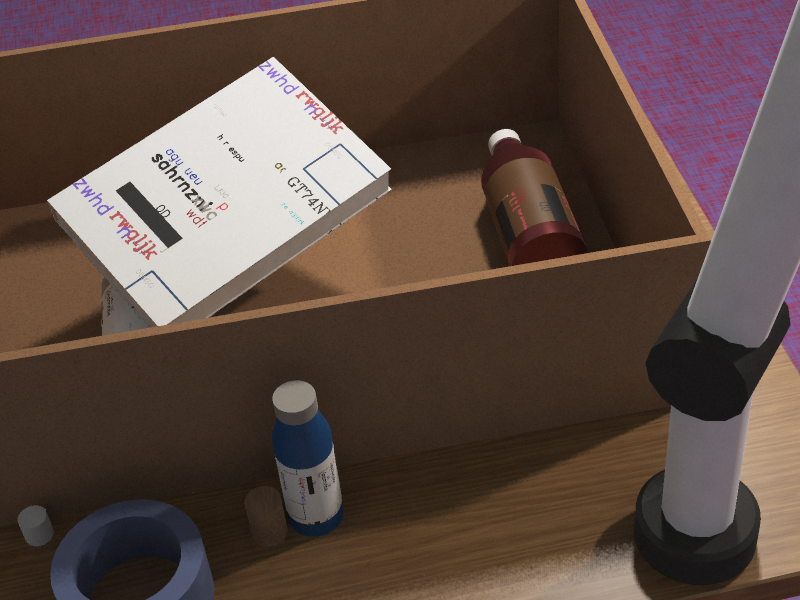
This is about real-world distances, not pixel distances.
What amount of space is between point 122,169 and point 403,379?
31.4 cm

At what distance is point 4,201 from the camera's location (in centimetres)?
131.4

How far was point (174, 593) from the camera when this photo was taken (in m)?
0.925

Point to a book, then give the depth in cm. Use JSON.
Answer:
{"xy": [220, 197], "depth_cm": 111.8}

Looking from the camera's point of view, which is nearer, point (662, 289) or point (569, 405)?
point (662, 289)

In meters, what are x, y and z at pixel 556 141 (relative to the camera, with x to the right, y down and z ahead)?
(0.154, -0.156, 1.335)

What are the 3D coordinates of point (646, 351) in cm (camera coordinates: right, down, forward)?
(18.7, 3.9, 103.0)

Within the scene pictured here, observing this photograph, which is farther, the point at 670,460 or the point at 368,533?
the point at 368,533

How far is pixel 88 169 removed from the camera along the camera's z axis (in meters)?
1.306

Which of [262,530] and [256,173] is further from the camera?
[256,173]

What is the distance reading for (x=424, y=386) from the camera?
1015 mm

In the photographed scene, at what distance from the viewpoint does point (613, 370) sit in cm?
103.8

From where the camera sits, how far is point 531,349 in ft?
3.305

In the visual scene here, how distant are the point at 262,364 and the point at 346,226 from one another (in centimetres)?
31.9

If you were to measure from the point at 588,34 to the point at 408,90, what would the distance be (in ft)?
0.666

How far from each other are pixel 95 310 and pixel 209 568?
0.324 metres

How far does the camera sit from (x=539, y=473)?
103.9cm

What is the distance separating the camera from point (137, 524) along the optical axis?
0.982 meters
